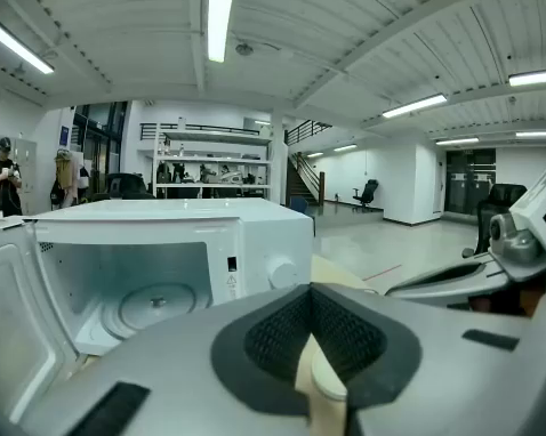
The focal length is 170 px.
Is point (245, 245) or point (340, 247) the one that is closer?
point (245, 245)

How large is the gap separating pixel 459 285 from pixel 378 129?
563.6 centimetres

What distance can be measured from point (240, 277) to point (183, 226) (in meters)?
0.103

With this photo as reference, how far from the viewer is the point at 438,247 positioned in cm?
246.5

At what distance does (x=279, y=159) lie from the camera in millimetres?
3344

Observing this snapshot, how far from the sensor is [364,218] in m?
4.574

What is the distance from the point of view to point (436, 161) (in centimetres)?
385.7

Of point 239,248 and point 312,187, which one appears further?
point 312,187

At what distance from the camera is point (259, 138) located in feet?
9.621

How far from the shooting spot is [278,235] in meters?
0.223

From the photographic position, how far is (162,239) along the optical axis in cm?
21.4

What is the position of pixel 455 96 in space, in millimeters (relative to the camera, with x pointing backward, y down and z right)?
(-1591, -2222, 3256)

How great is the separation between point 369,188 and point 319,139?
2.352m

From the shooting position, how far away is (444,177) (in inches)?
159.75

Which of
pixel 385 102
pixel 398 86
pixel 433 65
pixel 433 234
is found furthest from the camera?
pixel 433 234

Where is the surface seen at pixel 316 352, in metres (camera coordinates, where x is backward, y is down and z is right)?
(-0.281, 0.258, 0.072)

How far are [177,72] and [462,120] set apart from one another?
632.4 centimetres

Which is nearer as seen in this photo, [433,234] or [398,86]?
[398,86]

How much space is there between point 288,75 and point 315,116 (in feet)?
4.666

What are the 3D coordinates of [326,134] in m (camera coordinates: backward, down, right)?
(-5.092, -2.789, 1.691)

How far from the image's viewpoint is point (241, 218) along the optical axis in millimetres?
224

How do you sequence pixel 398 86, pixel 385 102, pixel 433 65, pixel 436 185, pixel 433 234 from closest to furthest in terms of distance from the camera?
pixel 433 65, pixel 398 86, pixel 385 102, pixel 433 234, pixel 436 185

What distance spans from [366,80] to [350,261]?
10.106ft
